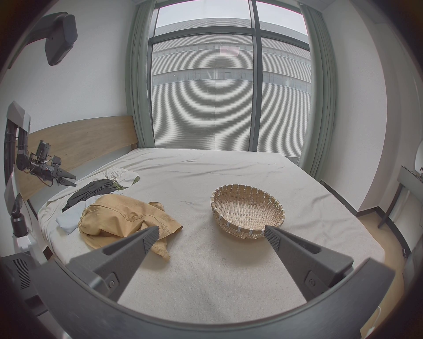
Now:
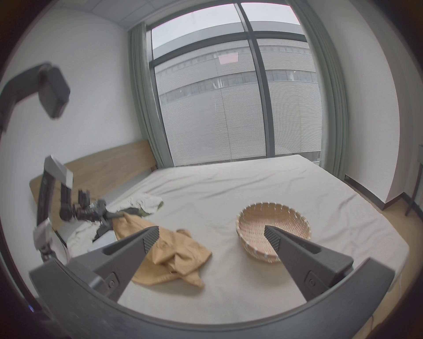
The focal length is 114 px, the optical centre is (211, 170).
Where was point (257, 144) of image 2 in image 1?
[241, 139]
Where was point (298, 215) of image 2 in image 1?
[272, 200]
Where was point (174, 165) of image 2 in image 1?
[155, 146]
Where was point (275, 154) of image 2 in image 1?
[257, 151]
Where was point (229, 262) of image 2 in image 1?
[201, 237]
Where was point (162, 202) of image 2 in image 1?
[139, 177]
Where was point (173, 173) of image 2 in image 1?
[154, 153]
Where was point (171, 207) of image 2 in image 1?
[146, 182]
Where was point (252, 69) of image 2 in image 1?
[250, 67]
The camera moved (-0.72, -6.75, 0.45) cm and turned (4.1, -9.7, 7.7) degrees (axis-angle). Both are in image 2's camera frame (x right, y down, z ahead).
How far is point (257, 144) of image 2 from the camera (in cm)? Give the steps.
Match in image 1: (241, 139)
Lens distortion: small
Corrected for the turn = (241, 139) rotated by (-4.1, 9.7, -7.7) degrees = (258, 141)
Parallax in y = 141 − 144 = -3 px, too small to triangulate
Depth ≈ 139.1 cm
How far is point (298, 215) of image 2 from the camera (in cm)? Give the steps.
Match in image 1: (272, 200)
Lens distortion: too large to triangulate
Depth ≈ 36.4 cm
